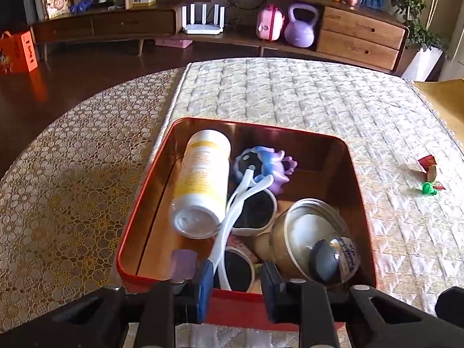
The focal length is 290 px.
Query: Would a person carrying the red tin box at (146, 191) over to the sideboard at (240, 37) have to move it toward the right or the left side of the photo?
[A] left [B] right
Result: B
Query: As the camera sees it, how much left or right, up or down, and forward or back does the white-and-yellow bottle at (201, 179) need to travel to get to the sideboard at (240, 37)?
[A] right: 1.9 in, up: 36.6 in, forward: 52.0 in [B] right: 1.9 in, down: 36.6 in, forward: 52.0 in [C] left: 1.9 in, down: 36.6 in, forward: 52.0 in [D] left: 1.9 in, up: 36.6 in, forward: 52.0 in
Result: A
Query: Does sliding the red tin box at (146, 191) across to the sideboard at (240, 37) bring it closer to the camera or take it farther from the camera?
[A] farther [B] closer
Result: A
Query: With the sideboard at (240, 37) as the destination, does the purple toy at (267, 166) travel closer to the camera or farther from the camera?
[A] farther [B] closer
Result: A
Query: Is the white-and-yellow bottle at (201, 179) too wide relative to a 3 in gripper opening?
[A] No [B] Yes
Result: A
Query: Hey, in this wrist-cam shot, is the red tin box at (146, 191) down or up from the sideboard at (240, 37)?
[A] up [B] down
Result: B
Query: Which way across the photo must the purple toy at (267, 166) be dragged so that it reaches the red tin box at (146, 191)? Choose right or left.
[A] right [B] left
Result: B
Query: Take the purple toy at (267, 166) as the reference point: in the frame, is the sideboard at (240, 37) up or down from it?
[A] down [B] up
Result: B
